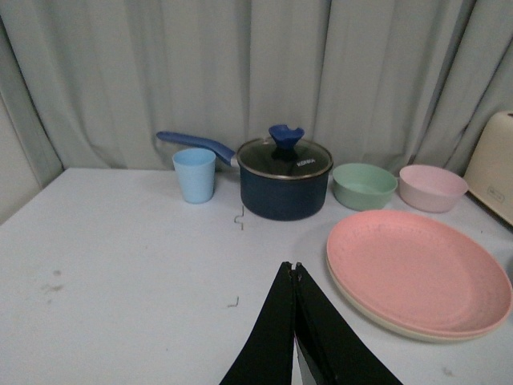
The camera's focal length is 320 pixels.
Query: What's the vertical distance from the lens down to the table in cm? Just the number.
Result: 33.2
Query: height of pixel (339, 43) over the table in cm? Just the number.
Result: 26.6
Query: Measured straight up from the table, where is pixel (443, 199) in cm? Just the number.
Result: 2.9
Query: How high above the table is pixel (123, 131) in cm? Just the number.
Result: 10.0
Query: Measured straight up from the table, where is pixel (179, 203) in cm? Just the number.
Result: 0.0
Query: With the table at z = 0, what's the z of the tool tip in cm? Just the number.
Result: 26.0
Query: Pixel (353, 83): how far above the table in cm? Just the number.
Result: 20.1
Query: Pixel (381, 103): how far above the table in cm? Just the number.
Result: 16.3
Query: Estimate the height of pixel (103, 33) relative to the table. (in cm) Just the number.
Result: 27.6
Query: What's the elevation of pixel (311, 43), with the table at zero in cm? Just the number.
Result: 26.4
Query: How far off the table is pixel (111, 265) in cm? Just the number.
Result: 0.0
